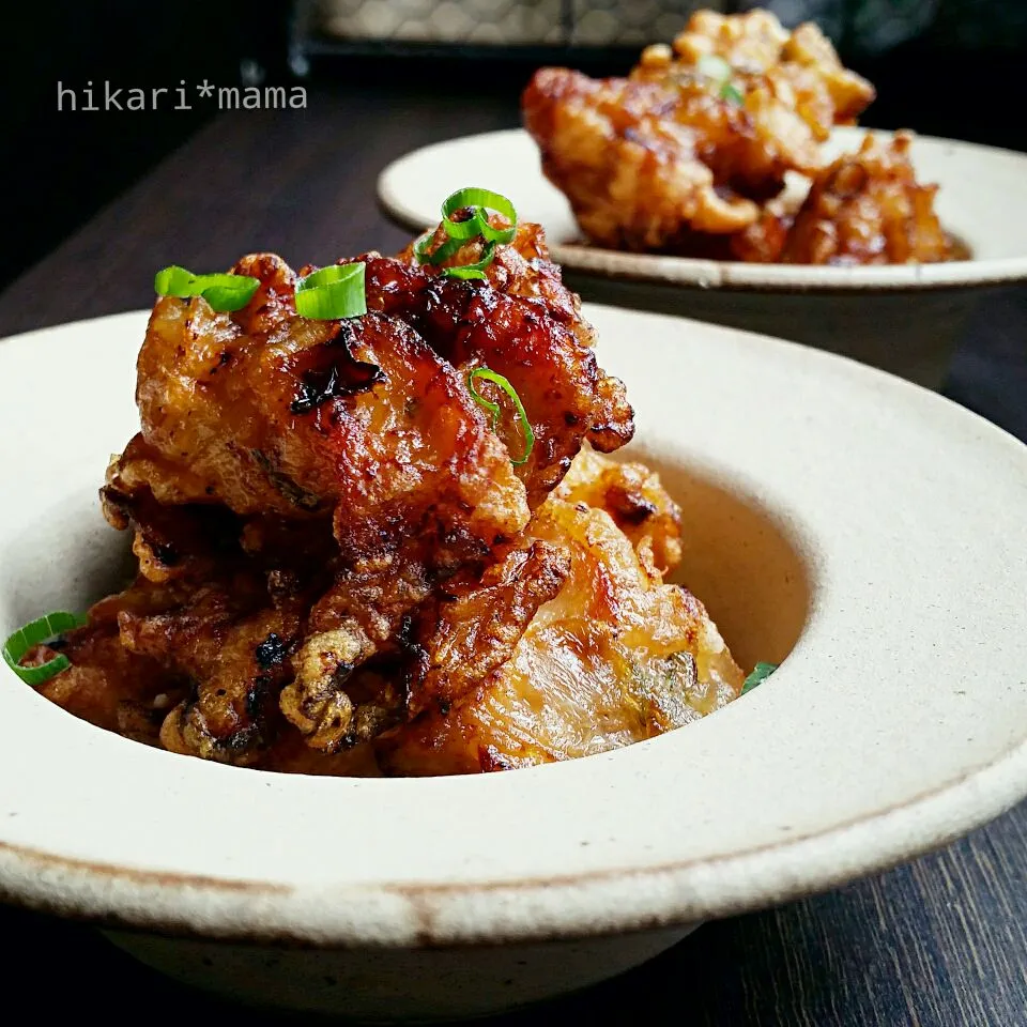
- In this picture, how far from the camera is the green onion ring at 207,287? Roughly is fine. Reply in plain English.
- The distance between the lens and the green onion ring at 207,287 is 29 centimeters.
